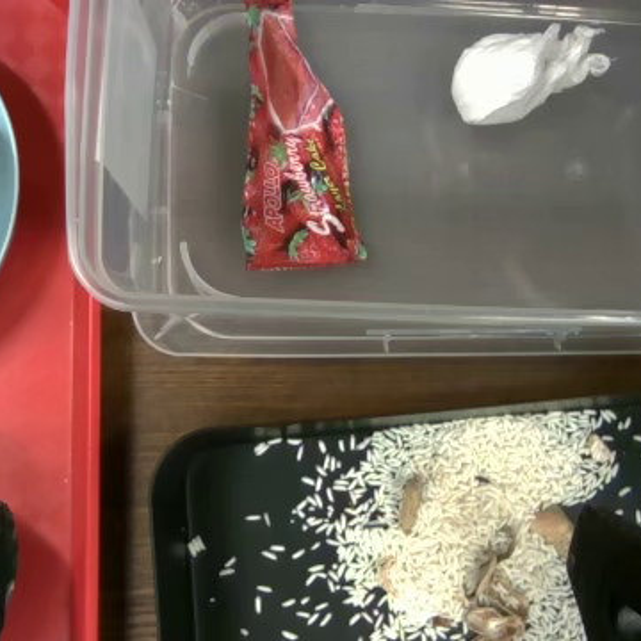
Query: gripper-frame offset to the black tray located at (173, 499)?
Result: left by 2.1 inches; down by 4.2 inches; forward by 5.0 inches
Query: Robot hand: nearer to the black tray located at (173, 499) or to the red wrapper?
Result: the black tray
